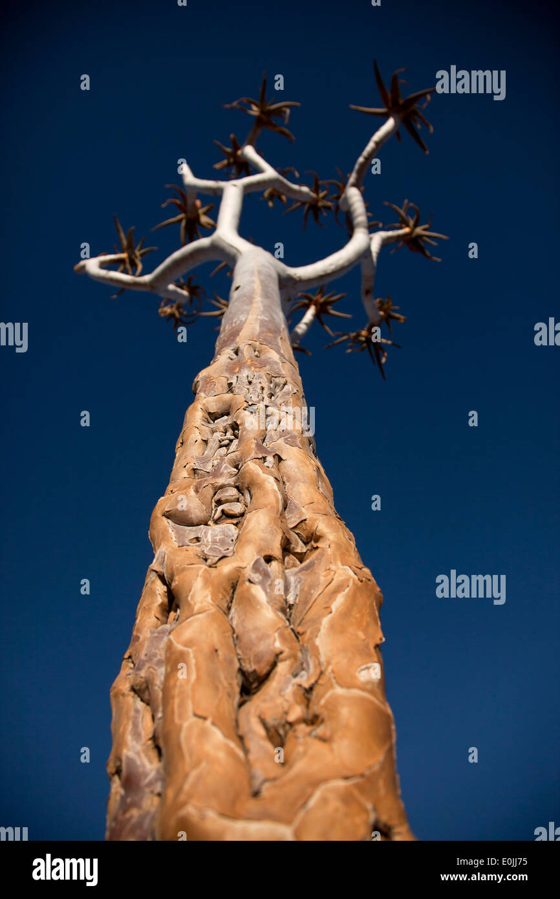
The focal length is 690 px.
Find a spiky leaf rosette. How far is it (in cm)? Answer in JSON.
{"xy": [400, 105], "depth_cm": 348.1}
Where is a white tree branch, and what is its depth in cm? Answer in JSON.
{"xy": [370, 154], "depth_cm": 353.1}
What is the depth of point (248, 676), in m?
1.365
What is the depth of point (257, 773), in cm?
121.1
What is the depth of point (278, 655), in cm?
137.6
